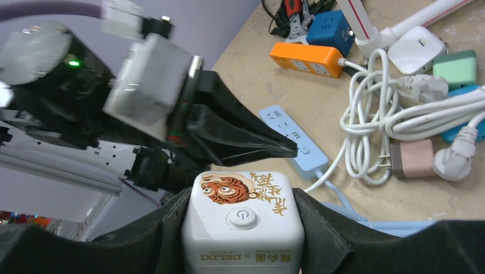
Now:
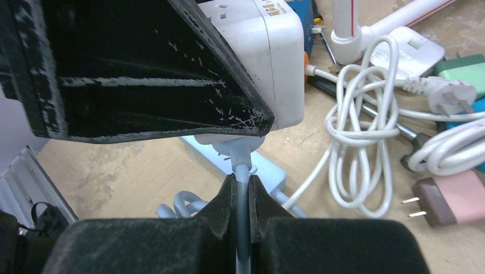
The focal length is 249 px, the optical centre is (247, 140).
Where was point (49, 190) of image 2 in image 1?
hidden
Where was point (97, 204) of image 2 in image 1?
hidden
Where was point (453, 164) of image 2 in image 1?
[403, 133]
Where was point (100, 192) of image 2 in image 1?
hidden
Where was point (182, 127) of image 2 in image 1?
moved
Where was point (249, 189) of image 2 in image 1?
on the gripper
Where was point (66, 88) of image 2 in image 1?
moved
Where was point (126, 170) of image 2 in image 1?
hidden
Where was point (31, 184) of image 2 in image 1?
hidden
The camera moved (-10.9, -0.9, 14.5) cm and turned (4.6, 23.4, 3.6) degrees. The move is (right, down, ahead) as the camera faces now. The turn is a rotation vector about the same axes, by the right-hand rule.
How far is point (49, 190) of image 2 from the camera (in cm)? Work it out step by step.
In image 1: hidden, so can't triangulate
Depth ≈ 42.8 cm
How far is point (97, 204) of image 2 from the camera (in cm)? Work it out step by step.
In image 1: hidden, so can't triangulate
Depth ≈ 37.9 cm
